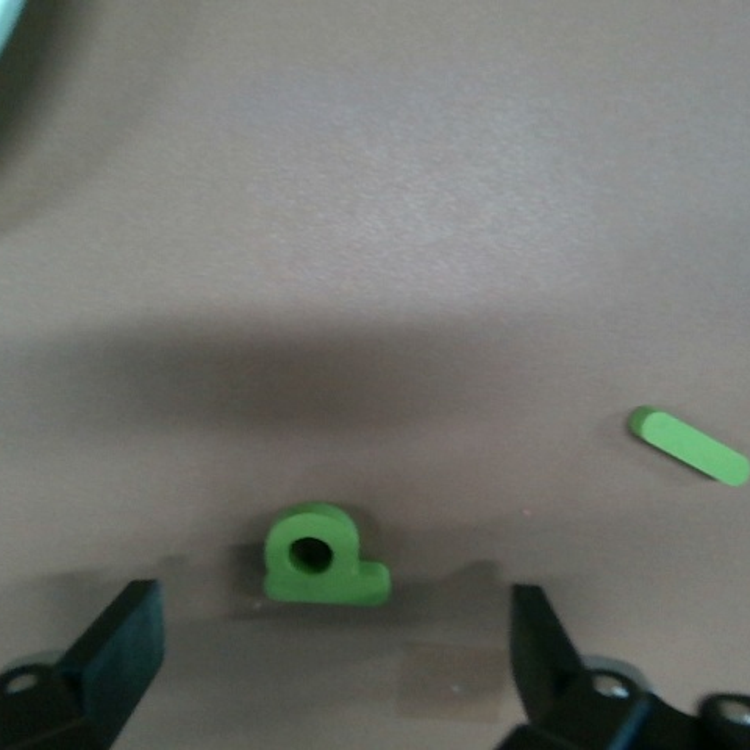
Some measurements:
Identify the green bar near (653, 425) and give its position relative to the camera as x, y, z in centimeters, using the axes x right, y down, z forward. -> (6.9, 1.2, 15.4)
